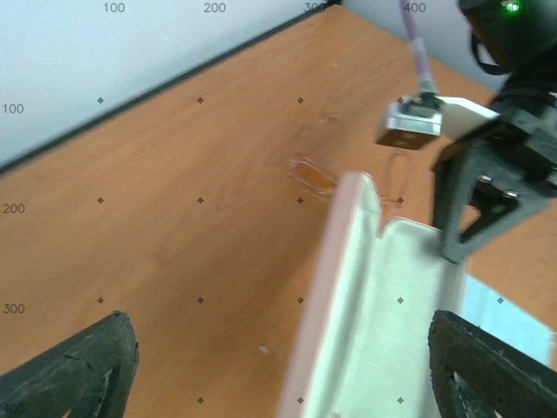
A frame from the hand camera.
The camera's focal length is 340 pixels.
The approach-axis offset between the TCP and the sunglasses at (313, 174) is 0.373m.
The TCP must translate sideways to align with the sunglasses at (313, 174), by 0.046m right.
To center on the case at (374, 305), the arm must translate right.
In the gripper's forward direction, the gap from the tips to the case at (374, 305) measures 0.108m.
